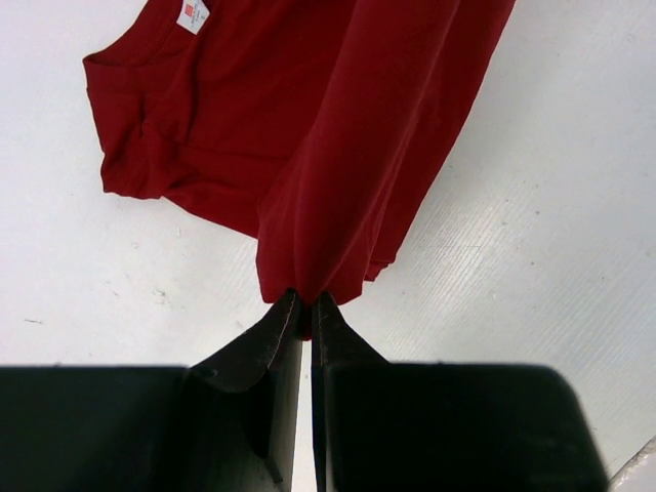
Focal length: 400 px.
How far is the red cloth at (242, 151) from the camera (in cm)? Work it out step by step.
True span ≈ 27.0 cm
Edge pixels: (105, 151), (448, 151)
Span in the image = 448 - 105 = 343 px
Distance from the camera = focal length * true span / span in the image = 400 * 27.0 / 343 = 31.5 cm
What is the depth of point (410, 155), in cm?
29.0
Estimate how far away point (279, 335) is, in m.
0.101
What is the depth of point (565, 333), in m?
0.319
